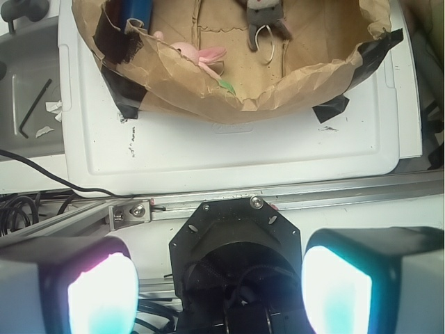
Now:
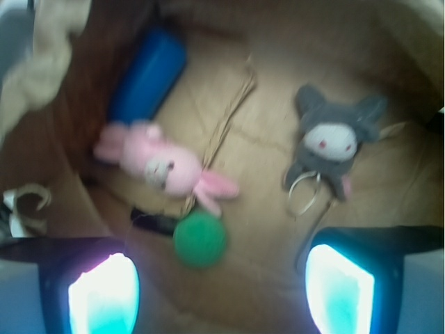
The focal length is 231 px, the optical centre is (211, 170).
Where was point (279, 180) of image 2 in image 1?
[247, 47]
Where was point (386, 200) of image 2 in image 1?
[314, 27]
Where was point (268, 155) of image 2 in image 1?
[233, 35]
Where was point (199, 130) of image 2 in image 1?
[182, 39]
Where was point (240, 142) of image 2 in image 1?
[212, 35]
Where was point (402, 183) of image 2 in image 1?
[318, 13]
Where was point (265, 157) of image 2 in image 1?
[232, 37]
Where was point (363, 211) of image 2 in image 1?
[305, 41]
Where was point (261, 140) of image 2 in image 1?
[224, 28]
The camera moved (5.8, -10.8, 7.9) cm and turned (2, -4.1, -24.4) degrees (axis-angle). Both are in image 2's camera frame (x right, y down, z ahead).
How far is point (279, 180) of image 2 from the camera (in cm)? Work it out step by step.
Match in image 1: (247, 47)
Lens distortion: small
Without the rotation = (247, 47) rotated by (-2, 4.1, 24.4) degrees = (309, 84)
Shift in y = 84 - 180 = -96 px
Pixels from centre = 84 - 170 = -86 px
Depth = (focal length * move down - pixels from centre * move ahead) / shift = (231 * (-10.8) - (-86) * 7.9) / (-96) = (-2494.8 - (-679.4)) / (-96) = -1815.4 / (-96) = 18.9 cm
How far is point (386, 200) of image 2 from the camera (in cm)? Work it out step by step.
Match in image 1: (314, 27)
Lens distortion: too large to triangulate
Depth by eye ~ 16.0 cm
